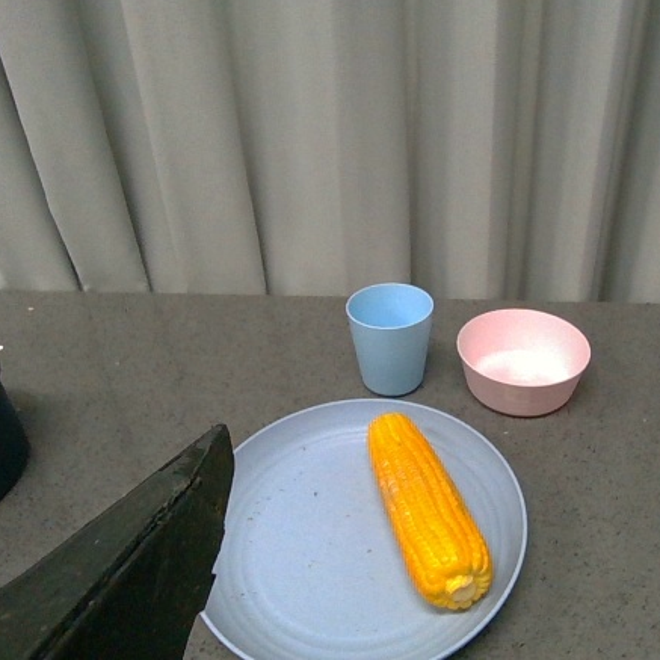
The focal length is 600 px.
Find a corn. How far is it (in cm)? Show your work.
Position in the image: (441, 542)
Endpoints: (392, 523), (461, 498)
Size in pixels = √((461 − 392)² + (523 − 498)²) = 73 px
Physical size ≈ 4.8 cm
Depth = focal length × physical size / size in pixels = 600 × 4.8 / 73 = 39.5 cm
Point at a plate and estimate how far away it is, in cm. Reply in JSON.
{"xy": [311, 585], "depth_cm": 38.4}
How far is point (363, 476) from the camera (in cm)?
46.1
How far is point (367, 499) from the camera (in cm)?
44.3
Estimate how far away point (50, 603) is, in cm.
6.3
